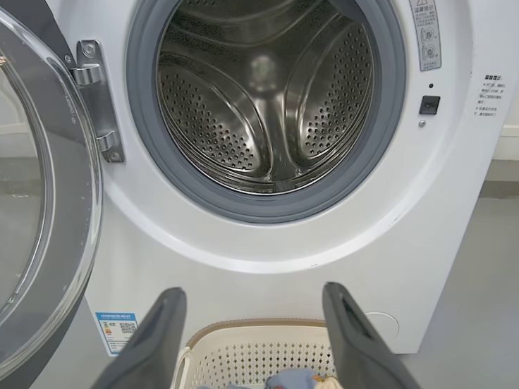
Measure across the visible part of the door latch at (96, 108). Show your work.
Actual span ≈ 13.6 cm
Edges: (81, 41), (109, 162)
Apparent span = √((109 − 81)² + (162 − 41)²) = 124 px
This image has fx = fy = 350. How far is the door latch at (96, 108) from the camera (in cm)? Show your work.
Distance = focal length × actual span / apparent span = 350 × 13.6 / 124 = 38.4 cm
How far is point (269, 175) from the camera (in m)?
0.487
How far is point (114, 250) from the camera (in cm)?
49.1
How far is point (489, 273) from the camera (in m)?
0.888
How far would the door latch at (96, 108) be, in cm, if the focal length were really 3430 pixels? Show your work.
Distance = focal length × actual span / apparent span = 3430 × 13.6 / 124 = 376.2 cm
